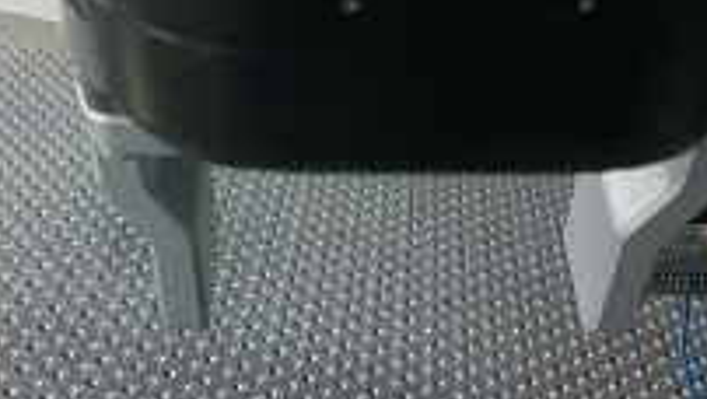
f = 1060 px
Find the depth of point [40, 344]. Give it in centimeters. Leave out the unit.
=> 60.9
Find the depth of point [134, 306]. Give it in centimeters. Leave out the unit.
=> 65.8
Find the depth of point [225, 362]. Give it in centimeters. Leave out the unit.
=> 62.9
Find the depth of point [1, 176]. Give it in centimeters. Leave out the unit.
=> 75.7
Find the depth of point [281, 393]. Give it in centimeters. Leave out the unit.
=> 61.3
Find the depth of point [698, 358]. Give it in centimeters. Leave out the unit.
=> 72.5
